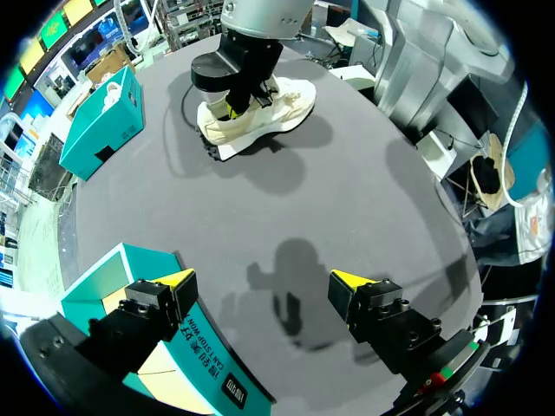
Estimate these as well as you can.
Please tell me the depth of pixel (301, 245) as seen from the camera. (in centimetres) I'd say 30.5cm.
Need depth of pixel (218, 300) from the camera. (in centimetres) That's 28.0cm.
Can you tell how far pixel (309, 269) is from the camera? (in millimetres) It's 292mm away.
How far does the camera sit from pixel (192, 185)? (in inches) It's roughly 13.7in from the lens.
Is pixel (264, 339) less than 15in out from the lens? yes
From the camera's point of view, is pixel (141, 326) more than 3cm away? yes
